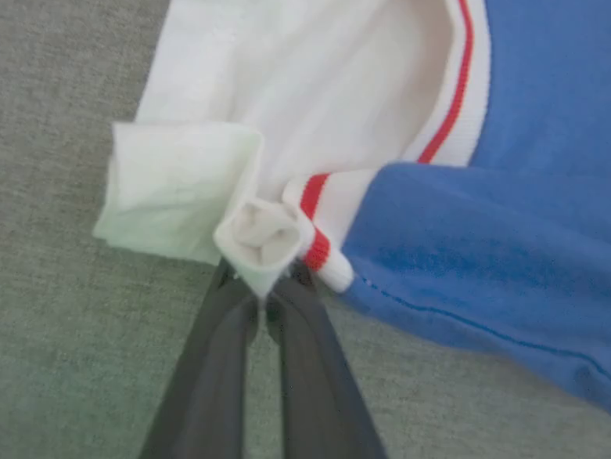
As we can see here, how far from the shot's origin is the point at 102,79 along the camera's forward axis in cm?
9.1

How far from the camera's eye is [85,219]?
9.0 centimetres

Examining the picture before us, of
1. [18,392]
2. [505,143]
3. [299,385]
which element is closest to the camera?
[299,385]

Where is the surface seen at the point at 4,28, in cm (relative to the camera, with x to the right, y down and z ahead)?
(-7.8, -5.2, 8.4)

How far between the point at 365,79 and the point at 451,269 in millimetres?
53

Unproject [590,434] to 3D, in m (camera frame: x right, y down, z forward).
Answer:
(0.085, 0.061, 0.127)

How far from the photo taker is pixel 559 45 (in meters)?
0.12

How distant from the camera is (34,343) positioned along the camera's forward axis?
8.8cm

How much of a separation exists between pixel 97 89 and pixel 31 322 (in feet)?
0.20

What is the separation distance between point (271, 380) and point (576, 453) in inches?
3.78

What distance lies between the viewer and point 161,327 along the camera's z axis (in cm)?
9.5

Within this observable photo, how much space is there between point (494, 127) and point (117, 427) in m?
0.13

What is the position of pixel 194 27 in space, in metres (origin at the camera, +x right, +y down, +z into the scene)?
(-0.028, -0.052, 0.092)

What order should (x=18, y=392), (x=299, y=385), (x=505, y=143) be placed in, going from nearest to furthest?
(x=299, y=385), (x=18, y=392), (x=505, y=143)

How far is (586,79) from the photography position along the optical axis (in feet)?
0.40

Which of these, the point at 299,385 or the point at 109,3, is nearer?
the point at 299,385

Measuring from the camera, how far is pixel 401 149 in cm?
10.1

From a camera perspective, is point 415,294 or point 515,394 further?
point 515,394

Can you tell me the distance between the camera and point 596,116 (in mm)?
124

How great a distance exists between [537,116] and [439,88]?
34 millimetres

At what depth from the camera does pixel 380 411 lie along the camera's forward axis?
11.1cm

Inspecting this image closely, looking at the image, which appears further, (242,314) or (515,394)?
(515,394)
